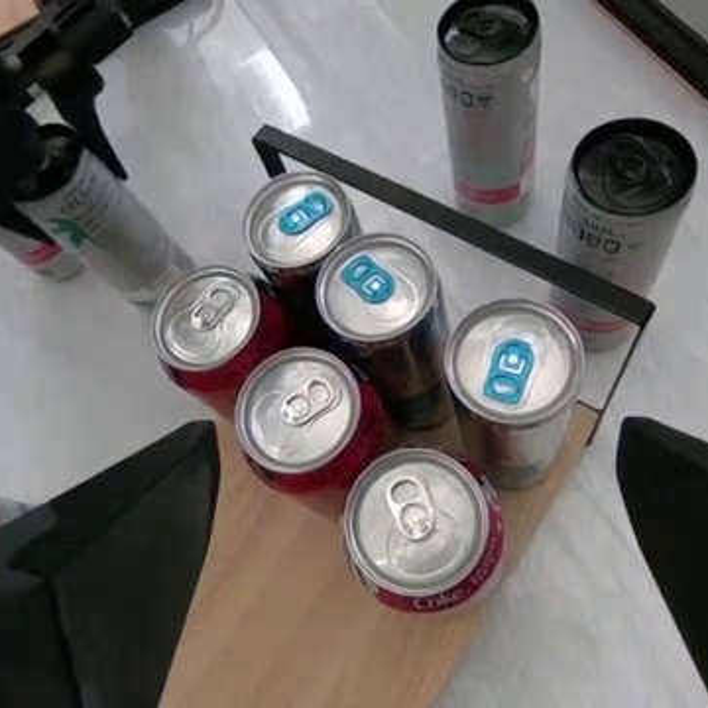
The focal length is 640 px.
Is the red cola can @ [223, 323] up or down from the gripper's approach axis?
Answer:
Down.
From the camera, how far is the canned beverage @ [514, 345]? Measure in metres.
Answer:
About 0.248 m.
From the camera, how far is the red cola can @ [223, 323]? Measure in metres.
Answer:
About 0.293 m.
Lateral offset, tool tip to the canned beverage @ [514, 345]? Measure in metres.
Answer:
Right 0.049 m.
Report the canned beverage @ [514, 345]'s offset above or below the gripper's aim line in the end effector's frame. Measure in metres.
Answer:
Down 0.028 m.
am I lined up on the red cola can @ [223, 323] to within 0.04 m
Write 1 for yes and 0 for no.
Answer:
0
